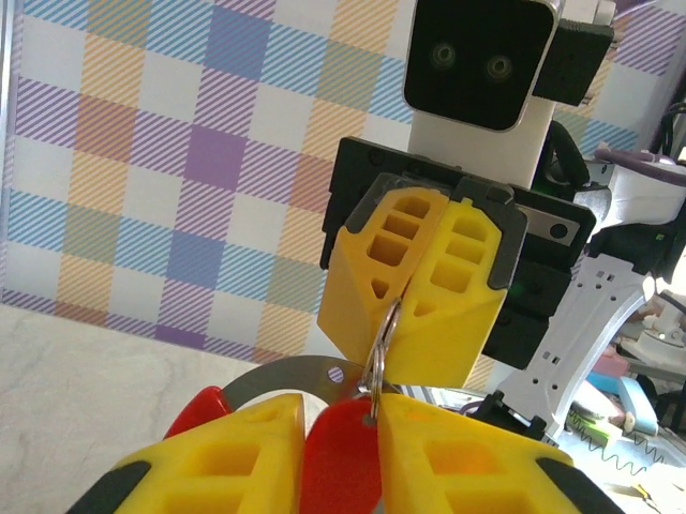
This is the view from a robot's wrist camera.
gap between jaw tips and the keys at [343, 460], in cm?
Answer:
about 1.5 centimeters
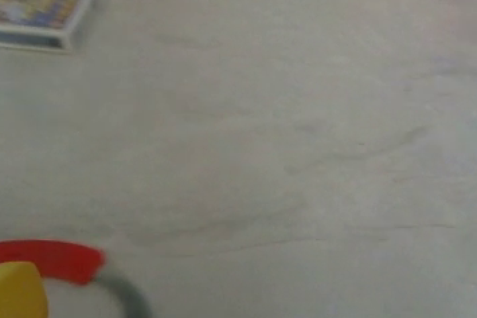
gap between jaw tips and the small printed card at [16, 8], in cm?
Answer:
about 33.5 centimeters
